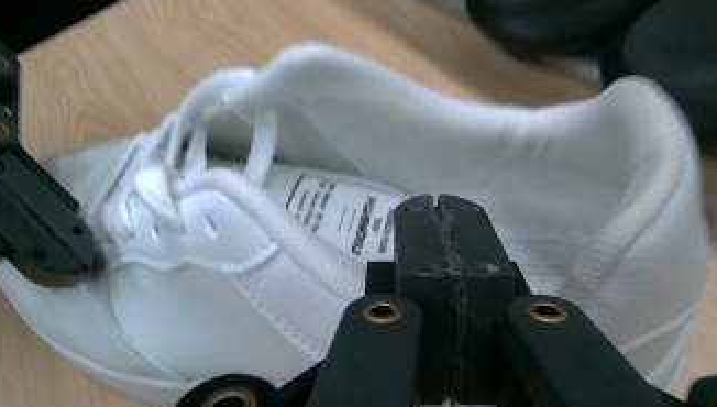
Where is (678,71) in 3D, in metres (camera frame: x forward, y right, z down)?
(0.183, 0.129, -0.053)

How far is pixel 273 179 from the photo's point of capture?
16.9cm

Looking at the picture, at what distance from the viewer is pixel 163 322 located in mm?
155

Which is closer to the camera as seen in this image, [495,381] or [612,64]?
[495,381]

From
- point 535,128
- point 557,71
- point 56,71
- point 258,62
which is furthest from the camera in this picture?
point 56,71

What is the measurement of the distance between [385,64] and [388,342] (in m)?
0.251

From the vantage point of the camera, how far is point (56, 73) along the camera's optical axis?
1.318ft

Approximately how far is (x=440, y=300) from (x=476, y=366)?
0.042 feet

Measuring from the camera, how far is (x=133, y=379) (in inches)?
6.91

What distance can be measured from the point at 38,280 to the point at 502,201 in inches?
5.67

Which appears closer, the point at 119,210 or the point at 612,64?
the point at 119,210

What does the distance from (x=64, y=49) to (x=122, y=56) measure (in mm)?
75

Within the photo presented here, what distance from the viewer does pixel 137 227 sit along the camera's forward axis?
14.7cm

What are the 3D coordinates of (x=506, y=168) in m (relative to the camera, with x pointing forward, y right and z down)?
(0.140, 0.045, -0.011)

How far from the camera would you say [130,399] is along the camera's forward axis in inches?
8.04

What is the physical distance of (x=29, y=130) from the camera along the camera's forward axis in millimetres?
359

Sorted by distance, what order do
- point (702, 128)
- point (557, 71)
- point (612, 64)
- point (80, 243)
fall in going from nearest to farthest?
point (80, 243)
point (702, 128)
point (612, 64)
point (557, 71)

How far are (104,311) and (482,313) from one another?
13.4cm

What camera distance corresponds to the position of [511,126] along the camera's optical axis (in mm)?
130

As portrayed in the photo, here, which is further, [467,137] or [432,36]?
[432,36]

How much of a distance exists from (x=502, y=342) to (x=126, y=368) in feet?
0.487

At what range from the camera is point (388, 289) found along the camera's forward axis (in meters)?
0.087

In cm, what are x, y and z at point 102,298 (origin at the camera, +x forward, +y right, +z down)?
(16.0, -8.2, 3.1)
